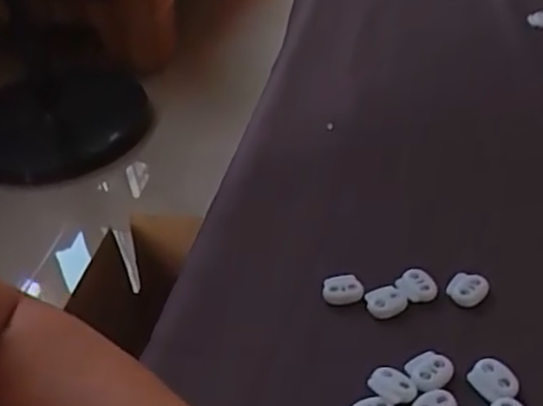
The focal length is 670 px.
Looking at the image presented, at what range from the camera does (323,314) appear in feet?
1.24

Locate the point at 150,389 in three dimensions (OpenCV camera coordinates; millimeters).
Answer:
(-50, 78, 278)

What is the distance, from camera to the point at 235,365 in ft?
1.25

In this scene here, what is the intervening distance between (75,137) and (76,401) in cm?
144.1

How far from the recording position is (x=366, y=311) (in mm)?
369

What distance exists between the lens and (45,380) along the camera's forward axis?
0.28 metres

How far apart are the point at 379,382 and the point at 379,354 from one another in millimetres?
36

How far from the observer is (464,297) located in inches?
14.47

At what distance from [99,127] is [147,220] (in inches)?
33.49

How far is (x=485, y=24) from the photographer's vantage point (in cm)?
65.8

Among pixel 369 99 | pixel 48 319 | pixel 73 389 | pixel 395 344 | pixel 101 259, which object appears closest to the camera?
pixel 73 389

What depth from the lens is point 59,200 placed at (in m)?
1.64

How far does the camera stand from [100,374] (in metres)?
0.28

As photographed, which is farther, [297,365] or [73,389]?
[297,365]

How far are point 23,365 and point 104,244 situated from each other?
1.653ft

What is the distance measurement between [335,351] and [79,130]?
137.9 centimetres

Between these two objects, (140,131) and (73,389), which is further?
(140,131)

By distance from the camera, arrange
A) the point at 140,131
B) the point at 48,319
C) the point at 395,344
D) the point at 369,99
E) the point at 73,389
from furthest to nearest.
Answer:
the point at 140,131
the point at 369,99
the point at 395,344
the point at 48,319
the point at 73,389

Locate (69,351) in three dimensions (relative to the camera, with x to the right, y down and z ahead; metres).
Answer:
(-0.089, 0.065, 0.294)

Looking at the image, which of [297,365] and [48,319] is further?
[297,365]

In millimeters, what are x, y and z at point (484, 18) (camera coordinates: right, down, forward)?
(208, -181, 660)

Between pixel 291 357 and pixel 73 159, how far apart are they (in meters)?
1.41

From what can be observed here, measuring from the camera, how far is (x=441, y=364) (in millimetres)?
334
